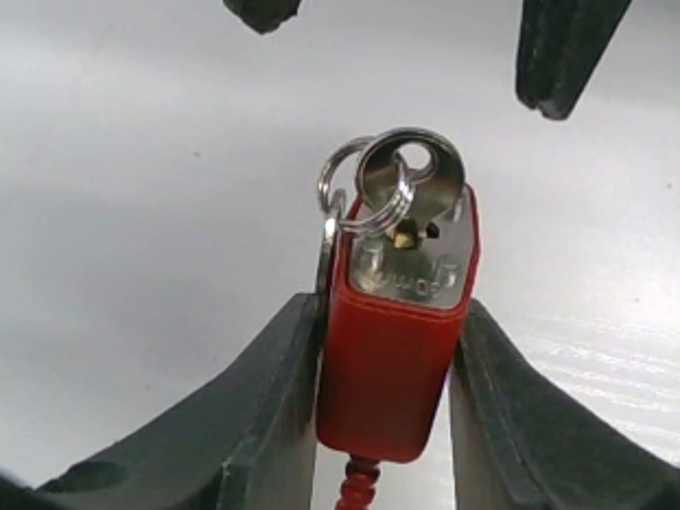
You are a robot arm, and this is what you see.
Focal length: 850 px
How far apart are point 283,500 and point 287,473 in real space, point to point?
Looks like 0.3 centimetres.

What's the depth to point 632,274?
Depth: 22.0 centimetres.

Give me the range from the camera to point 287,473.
The camera is 9.8 centimetres from point 287,473.

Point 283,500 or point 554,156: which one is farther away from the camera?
The more distant is point 554,156.

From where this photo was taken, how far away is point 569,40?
8.8 centimetres or so.

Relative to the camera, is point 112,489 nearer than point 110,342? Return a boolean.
true

